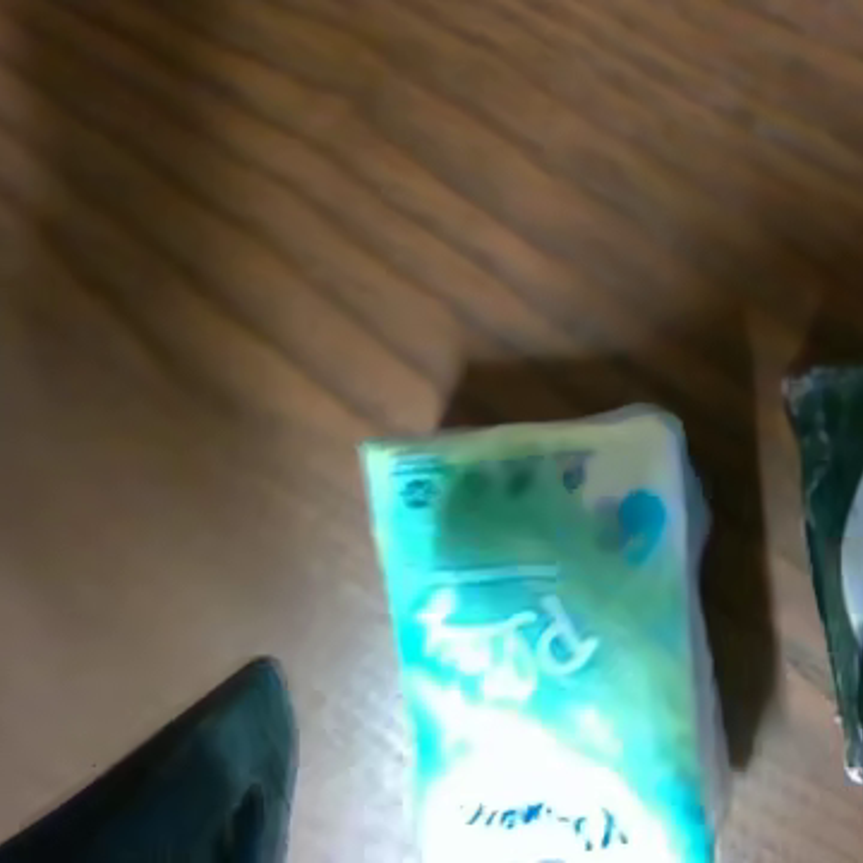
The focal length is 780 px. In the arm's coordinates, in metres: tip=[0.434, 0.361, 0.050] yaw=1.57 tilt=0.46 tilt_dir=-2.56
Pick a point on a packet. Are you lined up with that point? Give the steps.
Packet: pixel (538, 518)
Spot straight below the gripper: (591, 649)
Offset right in the image ≈ -0.009 m
Offset up in the image ≈ 0.020 m
Image right, in the arm's axes = (cos(yaw), sin(yaw)) = (cos(1.57), sin(1.57)) = (0.001, 1.000)
Image up, in the arm's axes = (-sin(yaw), cos(yaw)) = (-1.000, 0.001)
Move = offset right × image right + offset up × image up = -0.009 × (0.001, 1.000) + 0.020 × (-1.000, 0.001) = (-0.020, -0.009) m
Goal = tip + move = (0.434, 0.361) + (-0.020, -0.009) = (0.414, 0.352) m
Distance to move = √((-0.020)² + (-0.009)²) = 0.022 m
Lined up (within 0.02 m)? 0.022 ≥ 0.02, so no
